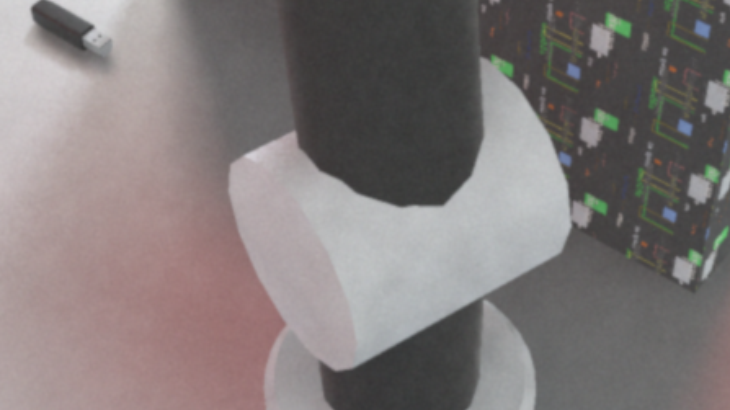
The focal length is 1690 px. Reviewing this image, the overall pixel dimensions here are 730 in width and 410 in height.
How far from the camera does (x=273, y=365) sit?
2.102ft

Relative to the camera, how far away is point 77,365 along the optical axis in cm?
68.5

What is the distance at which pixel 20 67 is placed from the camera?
0.80 meters

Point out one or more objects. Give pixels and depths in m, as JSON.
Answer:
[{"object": "plug", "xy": [71, 26], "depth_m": 0.802}]

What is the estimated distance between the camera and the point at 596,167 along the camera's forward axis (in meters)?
0.69

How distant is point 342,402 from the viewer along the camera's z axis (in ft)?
2.01

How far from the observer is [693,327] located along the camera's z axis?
69.1 centimetres

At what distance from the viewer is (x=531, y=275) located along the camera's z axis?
71.1 cm

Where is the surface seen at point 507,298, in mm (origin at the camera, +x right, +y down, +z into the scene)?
(59, 39, 703)

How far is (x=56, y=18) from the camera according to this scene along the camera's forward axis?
806 millimetres
